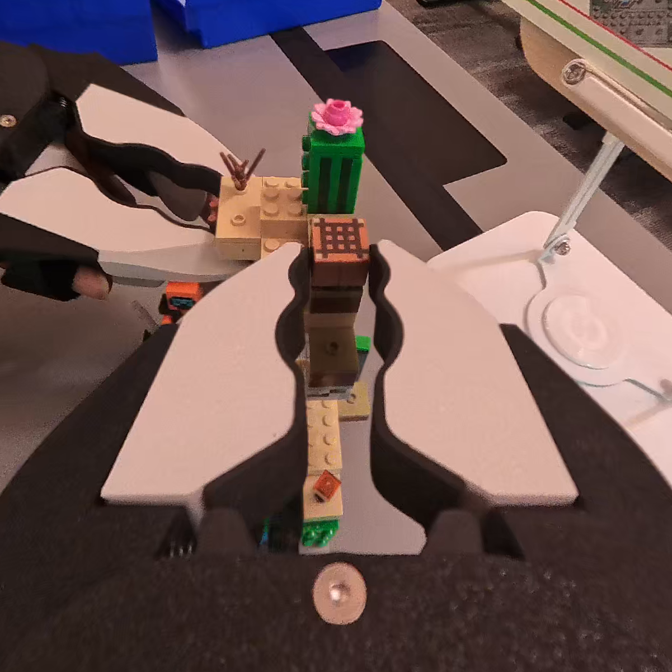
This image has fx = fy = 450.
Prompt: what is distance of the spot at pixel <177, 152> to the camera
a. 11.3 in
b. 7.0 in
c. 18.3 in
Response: b

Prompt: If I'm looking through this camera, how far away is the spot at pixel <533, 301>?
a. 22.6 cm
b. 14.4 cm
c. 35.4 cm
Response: c

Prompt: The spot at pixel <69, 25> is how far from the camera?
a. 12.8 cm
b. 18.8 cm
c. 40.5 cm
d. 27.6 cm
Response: c

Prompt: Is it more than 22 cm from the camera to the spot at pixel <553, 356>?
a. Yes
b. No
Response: a

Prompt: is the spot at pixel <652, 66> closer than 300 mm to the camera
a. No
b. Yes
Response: b

